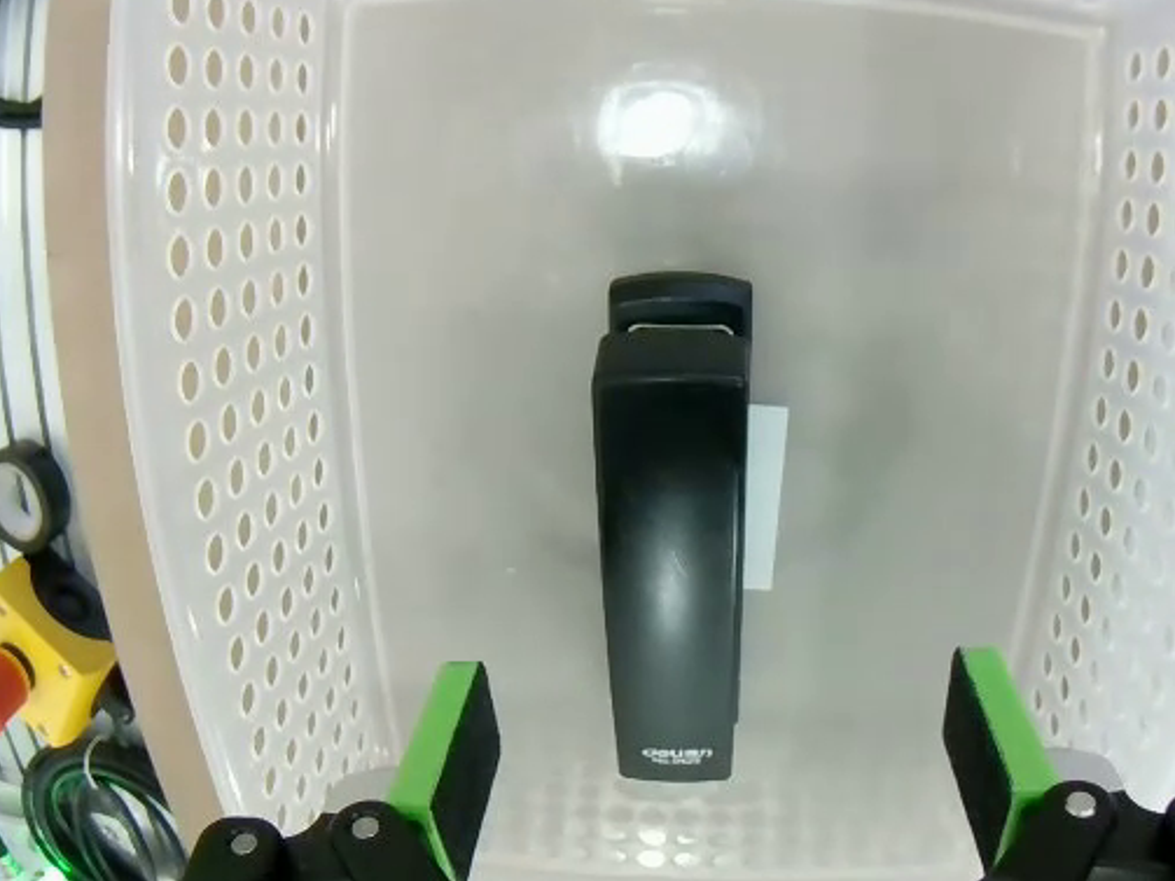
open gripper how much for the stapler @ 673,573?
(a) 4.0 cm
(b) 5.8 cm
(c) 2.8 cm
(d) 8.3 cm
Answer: c
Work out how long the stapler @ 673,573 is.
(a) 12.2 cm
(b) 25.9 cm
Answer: a
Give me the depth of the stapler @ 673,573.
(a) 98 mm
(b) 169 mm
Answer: b
